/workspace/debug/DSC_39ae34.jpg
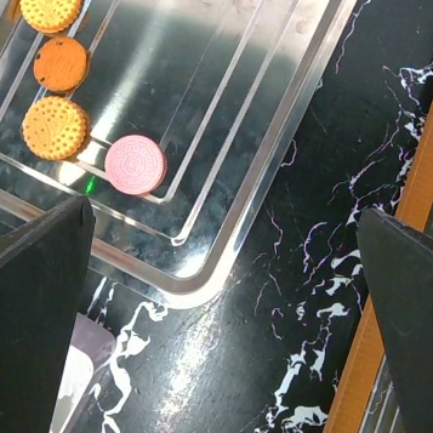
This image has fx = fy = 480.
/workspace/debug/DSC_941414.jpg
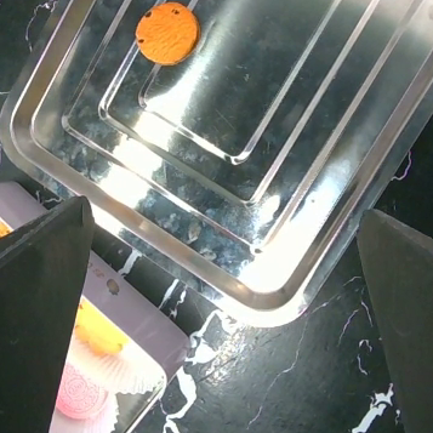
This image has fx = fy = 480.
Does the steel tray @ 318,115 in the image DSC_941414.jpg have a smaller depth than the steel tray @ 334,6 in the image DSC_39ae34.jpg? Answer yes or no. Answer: Yes.
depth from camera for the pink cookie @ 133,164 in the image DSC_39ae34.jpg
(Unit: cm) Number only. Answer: 35.7
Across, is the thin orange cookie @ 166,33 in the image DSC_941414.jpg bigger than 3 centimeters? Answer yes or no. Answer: Yes.
